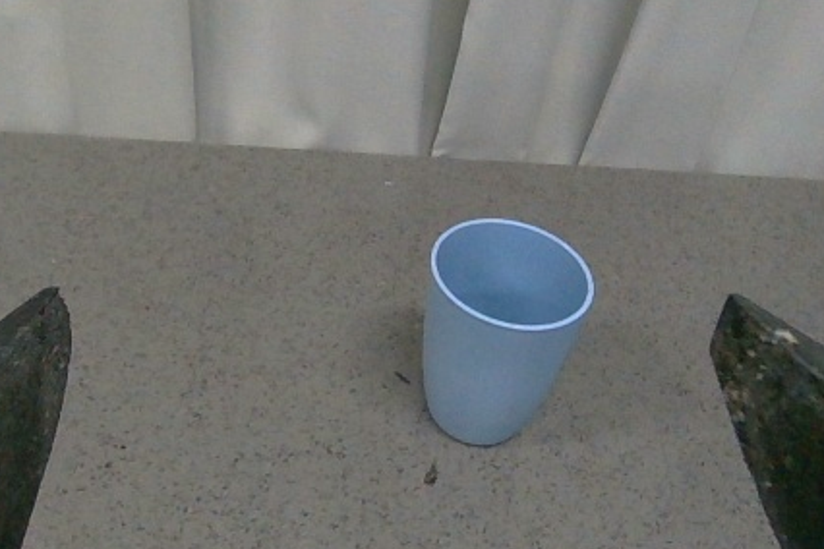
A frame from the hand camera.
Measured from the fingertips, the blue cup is 25.3 centimetres away.
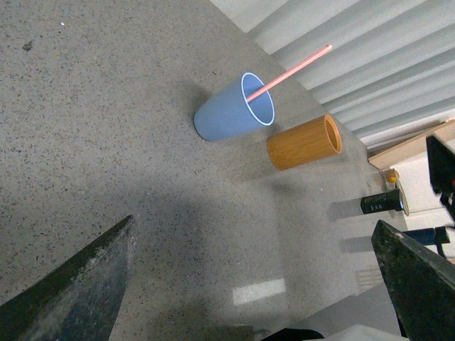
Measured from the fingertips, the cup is 28.8 centimetres away.
